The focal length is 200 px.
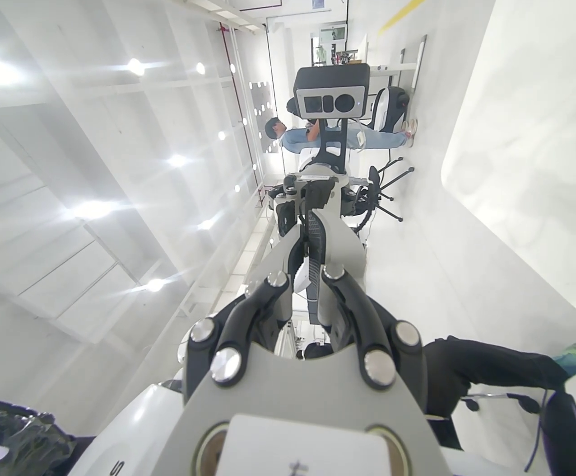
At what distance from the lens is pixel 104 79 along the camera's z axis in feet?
9.913

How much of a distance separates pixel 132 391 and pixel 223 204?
389.5 centimetres

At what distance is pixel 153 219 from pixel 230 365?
4501 millimetres

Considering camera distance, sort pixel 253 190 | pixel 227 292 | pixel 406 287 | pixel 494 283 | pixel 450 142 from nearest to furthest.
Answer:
pixel 450 142
pixel 494 283
pixel 406 287
pixel 227 292
pixel 253 190

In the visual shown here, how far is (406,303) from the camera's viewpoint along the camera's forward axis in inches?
93.68

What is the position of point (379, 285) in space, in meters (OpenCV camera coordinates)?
(1.616, 0.813, 3.459)

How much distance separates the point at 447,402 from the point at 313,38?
23.776ft

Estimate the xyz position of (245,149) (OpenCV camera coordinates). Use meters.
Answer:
(-1.293, -2.764, 6.179)

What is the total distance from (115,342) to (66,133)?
3096 millimetres

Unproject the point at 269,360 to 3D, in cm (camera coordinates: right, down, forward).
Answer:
(-0.5, 3.5, 6.2)

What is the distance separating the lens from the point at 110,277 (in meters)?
3.472

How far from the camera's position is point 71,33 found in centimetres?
264.3

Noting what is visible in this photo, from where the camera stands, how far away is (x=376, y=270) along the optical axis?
3650mm

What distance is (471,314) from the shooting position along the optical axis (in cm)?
130.3

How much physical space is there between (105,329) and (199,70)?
529.2 cm

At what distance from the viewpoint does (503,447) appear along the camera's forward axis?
3.291 ft

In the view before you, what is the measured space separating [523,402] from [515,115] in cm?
129.7

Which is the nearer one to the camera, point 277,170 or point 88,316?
point 88,316

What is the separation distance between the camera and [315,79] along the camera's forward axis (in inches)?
6.57

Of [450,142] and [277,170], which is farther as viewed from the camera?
[277,170]

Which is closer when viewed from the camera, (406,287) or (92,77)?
(406,287)

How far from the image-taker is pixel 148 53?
3504mm

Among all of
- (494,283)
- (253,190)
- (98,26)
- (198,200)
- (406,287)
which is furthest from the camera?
(253,190)
